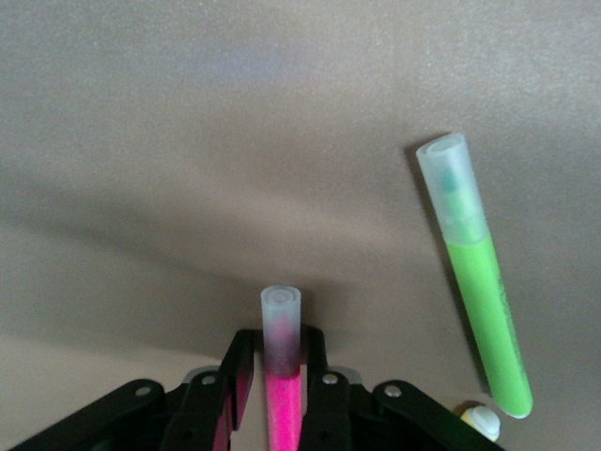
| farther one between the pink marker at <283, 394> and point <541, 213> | pink marker at <283, 394> |
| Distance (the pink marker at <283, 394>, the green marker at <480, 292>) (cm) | 9.0 |
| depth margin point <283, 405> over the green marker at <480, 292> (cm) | 2.1 |
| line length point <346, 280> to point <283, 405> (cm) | 6.2 |
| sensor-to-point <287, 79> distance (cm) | 11.5 |
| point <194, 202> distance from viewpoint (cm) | 13.3 |
